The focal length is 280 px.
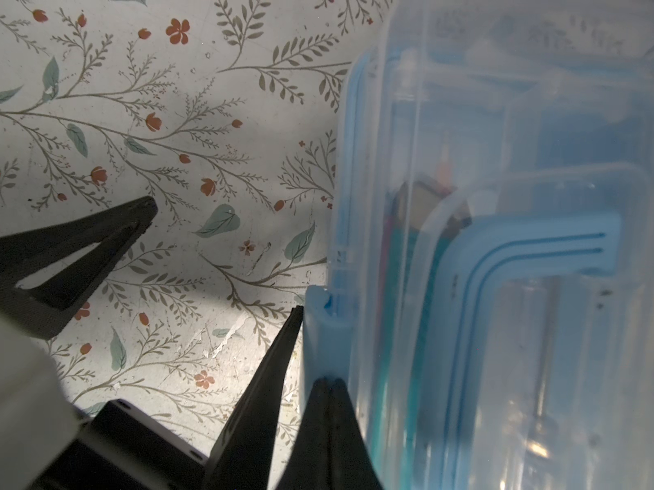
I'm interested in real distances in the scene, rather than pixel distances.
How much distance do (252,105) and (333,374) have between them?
175 millimetres

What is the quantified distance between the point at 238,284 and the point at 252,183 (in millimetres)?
71

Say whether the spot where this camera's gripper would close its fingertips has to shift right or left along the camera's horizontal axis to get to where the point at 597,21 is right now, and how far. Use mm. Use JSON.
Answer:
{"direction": "right", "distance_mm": 189}

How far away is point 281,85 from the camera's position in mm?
192

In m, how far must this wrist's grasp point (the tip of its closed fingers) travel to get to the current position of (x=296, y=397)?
0.137

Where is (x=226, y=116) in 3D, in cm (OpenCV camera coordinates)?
(-7.1, -8.5, 19.4)

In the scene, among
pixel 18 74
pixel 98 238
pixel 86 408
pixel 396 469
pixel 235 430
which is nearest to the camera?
pixel 235 430

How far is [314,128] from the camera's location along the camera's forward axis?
196mm

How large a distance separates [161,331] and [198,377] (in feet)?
0.140

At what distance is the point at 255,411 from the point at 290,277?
11.0 centimetres

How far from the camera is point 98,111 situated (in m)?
0.193

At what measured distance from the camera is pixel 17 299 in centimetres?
10.8

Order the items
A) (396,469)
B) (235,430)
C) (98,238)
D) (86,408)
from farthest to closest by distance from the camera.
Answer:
1. (86,408)
2. (396,469)
3. (98,238)
4. (235,430)

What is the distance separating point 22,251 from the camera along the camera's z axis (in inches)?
4.04

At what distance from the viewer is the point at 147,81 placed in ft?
0.627

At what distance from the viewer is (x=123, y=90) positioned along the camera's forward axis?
7.55 inches

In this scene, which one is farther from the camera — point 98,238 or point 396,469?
point 396,469

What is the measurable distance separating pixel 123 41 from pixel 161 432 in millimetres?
229

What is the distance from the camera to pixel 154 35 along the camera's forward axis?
0.188 m

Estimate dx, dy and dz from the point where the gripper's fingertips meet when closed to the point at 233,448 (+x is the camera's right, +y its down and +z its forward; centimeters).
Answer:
(-3.1, 1.5, -0.2)

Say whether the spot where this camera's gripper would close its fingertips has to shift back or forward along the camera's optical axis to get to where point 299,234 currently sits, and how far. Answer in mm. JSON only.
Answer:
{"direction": "forward", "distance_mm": 108}

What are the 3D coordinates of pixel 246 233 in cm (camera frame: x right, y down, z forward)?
(-5.9, -0.8, 20.3)

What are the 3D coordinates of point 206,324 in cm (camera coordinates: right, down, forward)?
(-9.1, 5.6, 21.0)

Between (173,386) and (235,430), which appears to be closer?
(235,430)

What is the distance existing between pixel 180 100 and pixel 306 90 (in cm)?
8.9

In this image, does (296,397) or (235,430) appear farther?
(296,397)

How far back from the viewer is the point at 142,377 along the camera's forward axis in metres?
0.214
